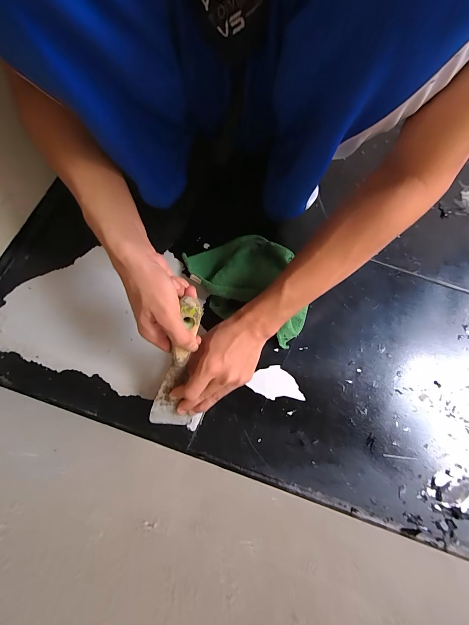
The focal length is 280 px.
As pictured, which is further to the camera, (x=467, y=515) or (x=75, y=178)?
(x=467, y=515)

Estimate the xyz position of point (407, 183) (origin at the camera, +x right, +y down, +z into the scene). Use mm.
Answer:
(167, -125, 273)

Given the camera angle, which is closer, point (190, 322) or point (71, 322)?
point (190, 322)

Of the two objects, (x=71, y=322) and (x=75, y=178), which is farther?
(x=71, y=322)

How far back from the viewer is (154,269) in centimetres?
30.1

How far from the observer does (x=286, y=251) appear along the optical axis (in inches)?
17.90

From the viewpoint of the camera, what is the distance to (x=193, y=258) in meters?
0.499

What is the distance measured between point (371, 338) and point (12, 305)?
0.604 meters

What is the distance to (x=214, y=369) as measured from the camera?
33.2cm

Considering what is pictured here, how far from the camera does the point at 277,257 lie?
43.8 centimetres

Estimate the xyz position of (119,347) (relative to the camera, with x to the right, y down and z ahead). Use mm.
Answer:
(-186, 57, 456)

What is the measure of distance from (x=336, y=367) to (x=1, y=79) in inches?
24.58

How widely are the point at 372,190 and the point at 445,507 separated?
43.5 centimetres

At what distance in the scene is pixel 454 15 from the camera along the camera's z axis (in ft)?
0.468

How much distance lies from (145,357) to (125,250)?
0.206 meters

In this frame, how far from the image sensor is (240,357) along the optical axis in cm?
35.3

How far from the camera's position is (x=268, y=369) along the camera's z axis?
44.2cm

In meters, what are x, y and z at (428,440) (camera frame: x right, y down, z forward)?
(0.284, 0.187, 0.412)

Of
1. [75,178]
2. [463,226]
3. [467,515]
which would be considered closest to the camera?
[75,178]

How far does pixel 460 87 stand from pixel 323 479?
1.479 ft

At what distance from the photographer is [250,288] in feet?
1.386

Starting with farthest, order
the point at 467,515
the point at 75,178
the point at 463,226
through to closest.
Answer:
1. the point at 463,226
2. the point at 467,515
3. the point at 75,178
